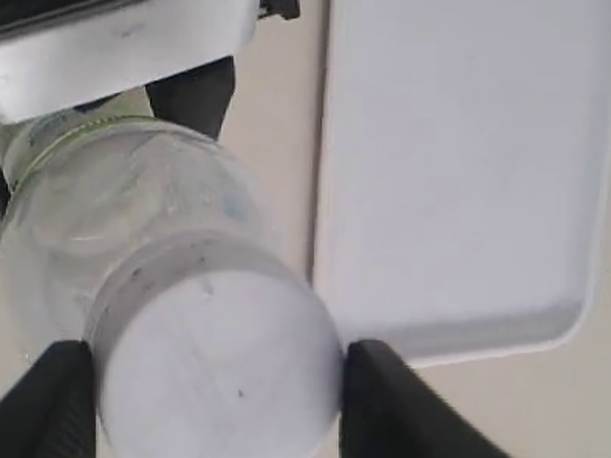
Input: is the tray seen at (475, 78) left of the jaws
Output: no
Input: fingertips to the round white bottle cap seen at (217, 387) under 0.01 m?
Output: no
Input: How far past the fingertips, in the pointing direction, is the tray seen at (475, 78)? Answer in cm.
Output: ~30.8 cm
